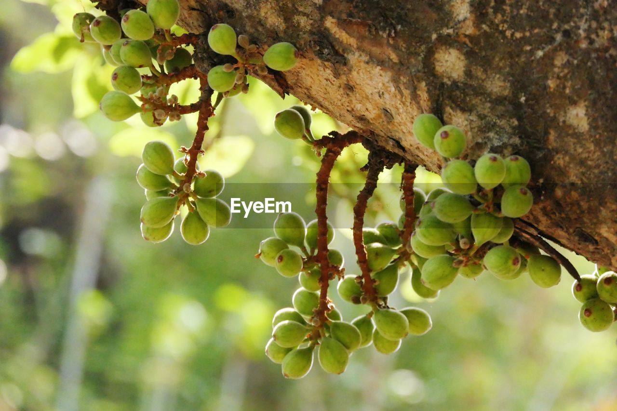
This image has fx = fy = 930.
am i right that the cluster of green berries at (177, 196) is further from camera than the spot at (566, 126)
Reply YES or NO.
YES
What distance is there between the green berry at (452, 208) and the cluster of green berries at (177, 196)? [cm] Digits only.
18
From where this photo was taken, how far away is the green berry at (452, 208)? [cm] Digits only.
51
